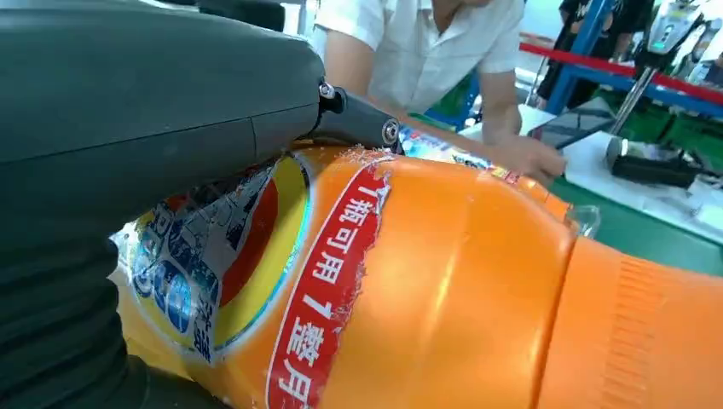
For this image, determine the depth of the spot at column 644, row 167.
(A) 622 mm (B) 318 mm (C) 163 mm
A
